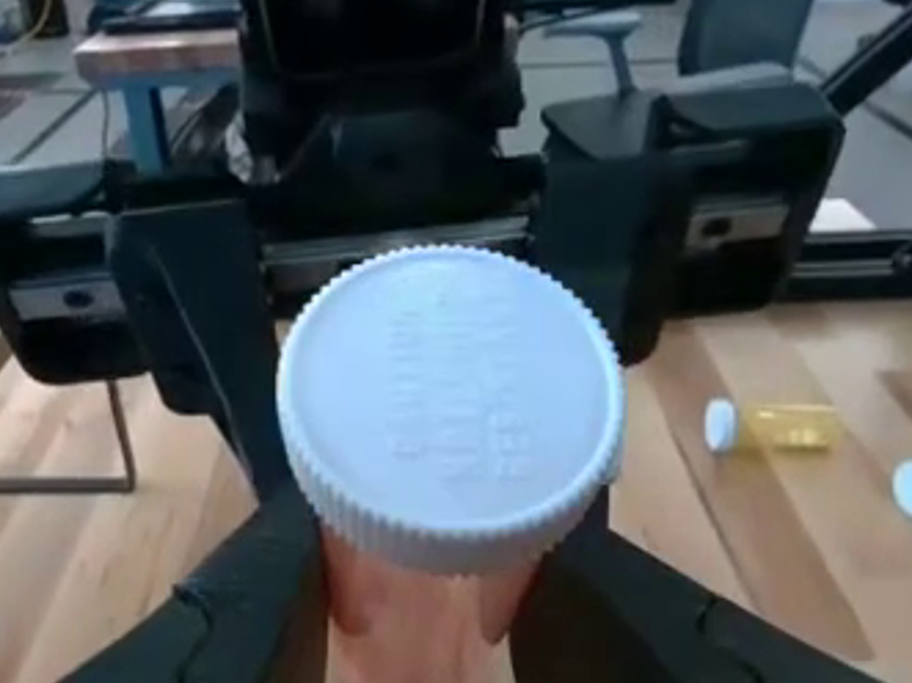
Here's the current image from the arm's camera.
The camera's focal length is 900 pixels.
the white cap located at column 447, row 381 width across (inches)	1.0
